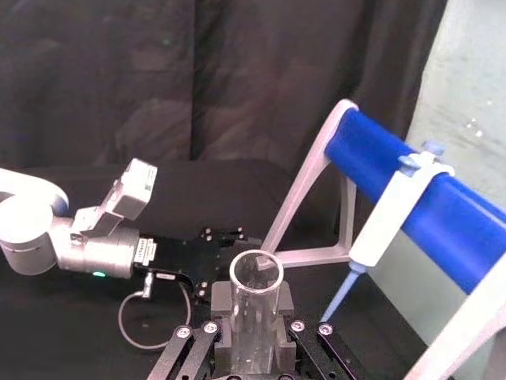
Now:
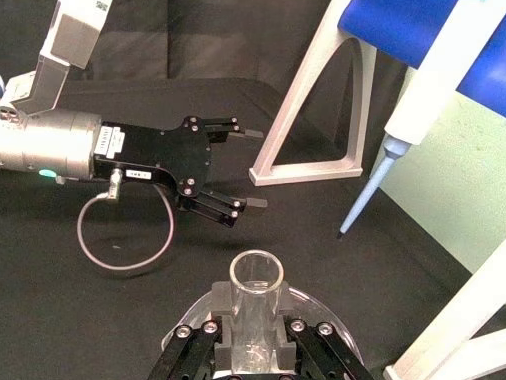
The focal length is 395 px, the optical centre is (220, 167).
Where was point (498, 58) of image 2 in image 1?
[426, 213]
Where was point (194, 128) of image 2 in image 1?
[208, 238]
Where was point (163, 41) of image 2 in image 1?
[187, 130]
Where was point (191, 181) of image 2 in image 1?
[204, 284]
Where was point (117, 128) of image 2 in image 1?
[150, 239]
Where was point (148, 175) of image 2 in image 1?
[172, 277]
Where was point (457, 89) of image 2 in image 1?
[401, 228]
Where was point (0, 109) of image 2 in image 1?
[71, 234]
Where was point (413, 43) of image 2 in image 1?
[374, 183]
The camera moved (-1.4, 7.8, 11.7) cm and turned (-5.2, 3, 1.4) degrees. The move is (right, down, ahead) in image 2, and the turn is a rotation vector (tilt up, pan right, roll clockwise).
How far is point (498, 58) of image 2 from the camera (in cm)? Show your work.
Match in image 1: (426, 213)
Lens distortion: small
With the camera's turn undone = (426, 213) rotated by (5.2, -3, -1.4) degrees = (400, 172)
Shift in y = 172 - 58 = 114 px
Pixels from centre = 172 - 167 = 5 px
Depth = (focal length · move down - pixels from centre · move ahead) / shift = (395 · 7.8 - 5 · 11.7) / 114 = (3081 - 58.5) / 114 = 3022.5 / 114 = 26.5 cm
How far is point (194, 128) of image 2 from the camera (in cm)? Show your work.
Match in image 1: (208, 238)
Lens distortion: small
With the camera's turn undone = (208, 238) rotated by (5.2, -3, -1.4) degrees = (189, 202)
Shift in y = 202 - 128 = 74 px
Pixels from centre = 202 - 167 = 35 px
Depth = (focal length · move down - pixels from centre · move ahead) / shift = (395 · 7.8 - 35 · 11.7) / 74 = (3081 - 409.5) / 74 = 2671.5 / 74 = 36.1 cm
